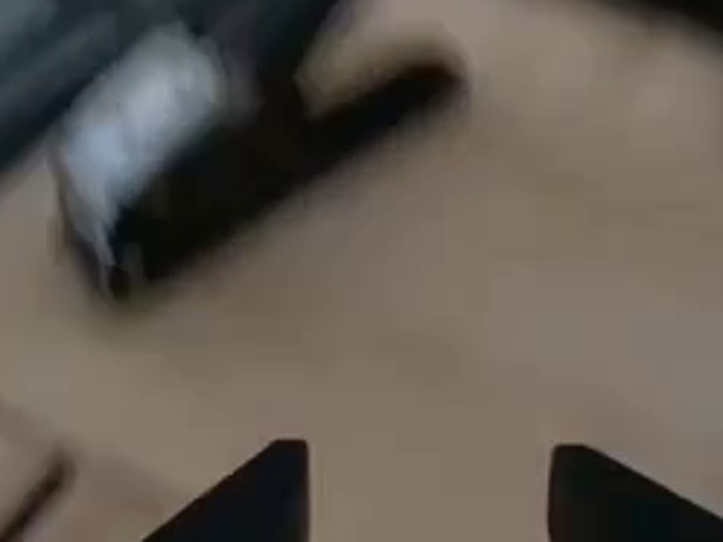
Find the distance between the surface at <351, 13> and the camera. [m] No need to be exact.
around 0.25 m
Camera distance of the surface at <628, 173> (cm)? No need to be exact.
around 32 cm
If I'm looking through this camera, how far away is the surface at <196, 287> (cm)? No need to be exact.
around 26 cm
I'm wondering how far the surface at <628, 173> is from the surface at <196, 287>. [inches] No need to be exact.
around 6 in
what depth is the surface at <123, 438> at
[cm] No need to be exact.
around 23 cm
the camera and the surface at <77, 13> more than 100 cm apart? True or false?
true
